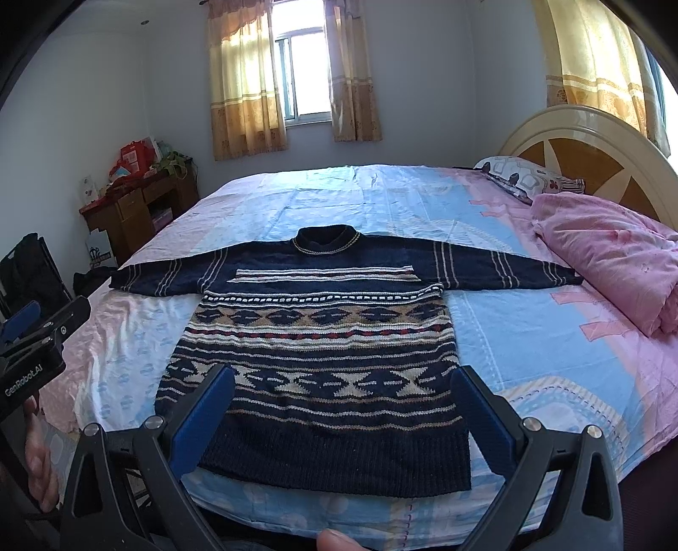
Depth reading at point <386, 470>? I need it in centimeters. Number only.
Answer:
22
For this image, is the camera closer to point <482, 119> or not, when compared with point <223, 141>?
Answer:
Yes.
How far away from the viewer does point <383, 424> sit? I need it in centimeters. Number only.
Answer:
27
What depth does the camera see point <386, 111> at? I need it in centimeters. Number only.
Answer:
190
Point <423, 167> and point <343, 80>: which one is nearer to the camera?
Answer:
point <423, 167>
Please estimate how far point <343, 80> lies from point <386, 470>. I need it in centimeters. Number only.
Answer:
244
